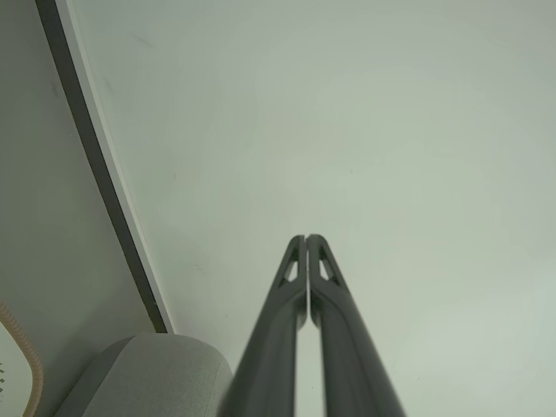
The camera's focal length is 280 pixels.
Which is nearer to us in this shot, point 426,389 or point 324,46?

point 324,46

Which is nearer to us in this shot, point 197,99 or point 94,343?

point 197,99

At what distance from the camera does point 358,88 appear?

56.0 centimeters

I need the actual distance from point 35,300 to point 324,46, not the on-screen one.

74.0 centimeters

